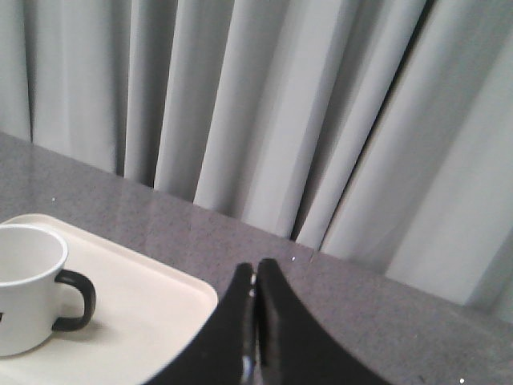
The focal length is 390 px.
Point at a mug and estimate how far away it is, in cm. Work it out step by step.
Position in the image: (33, 252)
Edge pixels: (48, 229), (48, 338)
Size in the image = 338 - 229 = 109 px
True size ≈ 10.4 cm
Depth = focal length * true size / size in the image = 390 * 10.4 / 109 = 37.2 cm
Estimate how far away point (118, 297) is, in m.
0.455
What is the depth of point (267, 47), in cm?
60.4
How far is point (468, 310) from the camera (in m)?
0.604
